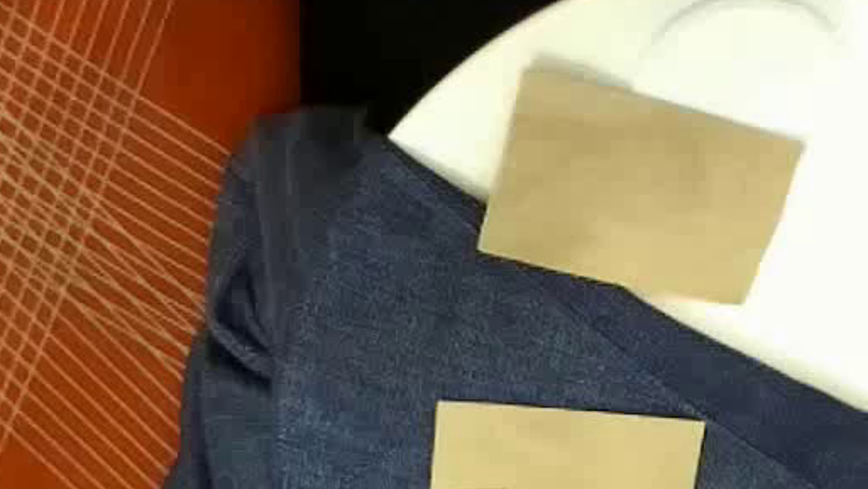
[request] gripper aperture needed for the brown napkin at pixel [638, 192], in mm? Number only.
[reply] 106
